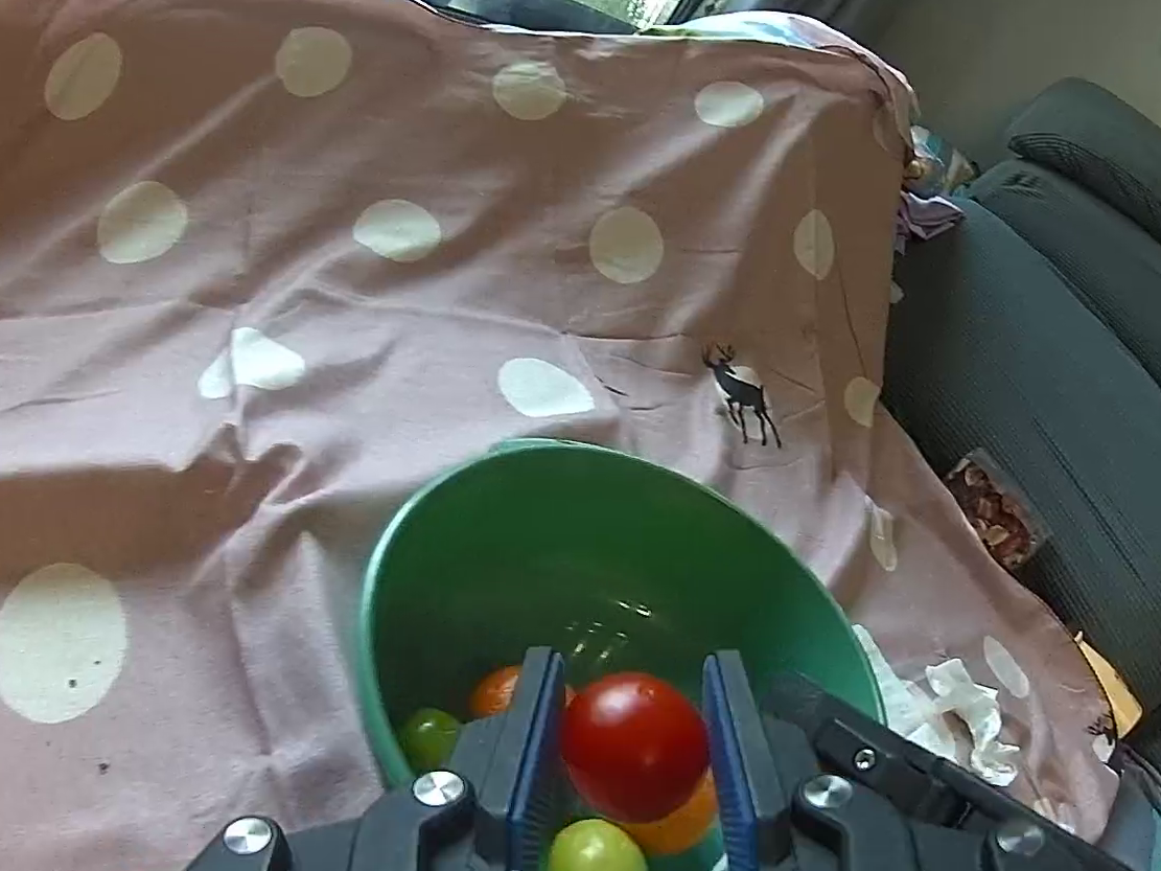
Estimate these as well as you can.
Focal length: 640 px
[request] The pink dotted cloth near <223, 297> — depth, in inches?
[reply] Approximately 13 inches.
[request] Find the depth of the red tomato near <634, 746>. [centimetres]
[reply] Looks like 10 centimetres.
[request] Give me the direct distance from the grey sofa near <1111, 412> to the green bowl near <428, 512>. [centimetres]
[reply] About 74 centimetres.
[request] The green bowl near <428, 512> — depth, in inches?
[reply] 8 inches from the camera.
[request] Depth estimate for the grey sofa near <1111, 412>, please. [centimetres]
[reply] About 59 centimetres from the camera.
